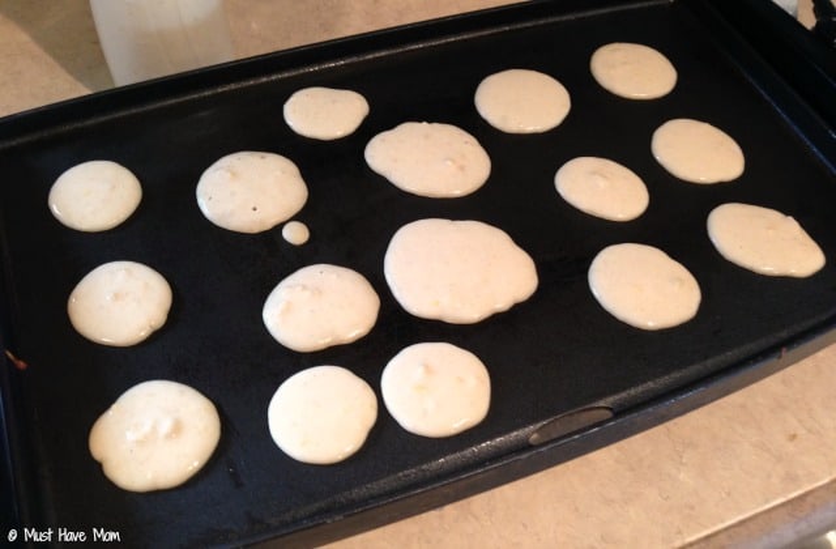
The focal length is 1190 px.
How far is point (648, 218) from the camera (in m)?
0.87
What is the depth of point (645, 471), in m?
0.76
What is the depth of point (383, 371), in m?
0.77
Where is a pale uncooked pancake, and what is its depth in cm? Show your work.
Pixel: (457, 269)
Edge pixels: (384, 263), (536, 279)
Span in the image = √((536 − 384)² + (279 − 263)²) = 153 px
Real span ≈ 10.5 cm
Distance = focal length × real span ÷ span in the image = 1190 × 10.5 ÷ 153 = 81.7 cm
